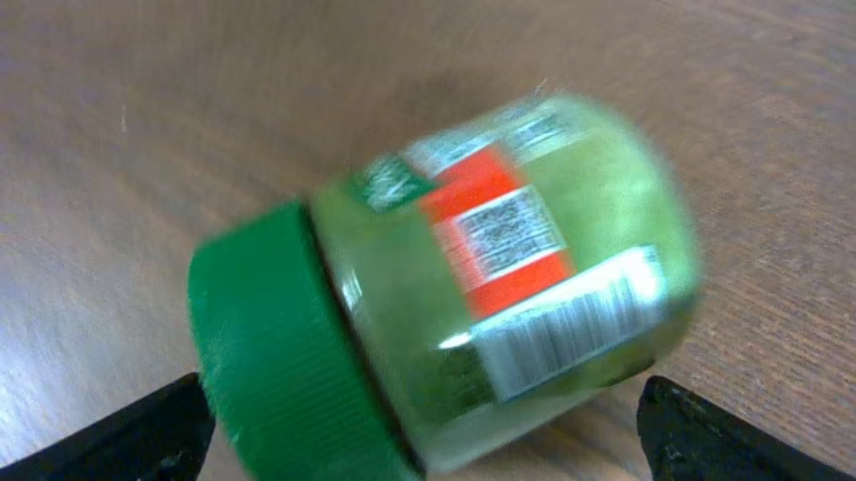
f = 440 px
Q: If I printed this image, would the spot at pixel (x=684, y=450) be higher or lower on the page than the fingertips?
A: Lower.
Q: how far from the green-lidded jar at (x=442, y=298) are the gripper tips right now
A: 34 millimeters.
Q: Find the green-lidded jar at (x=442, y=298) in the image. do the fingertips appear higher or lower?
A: Lower.
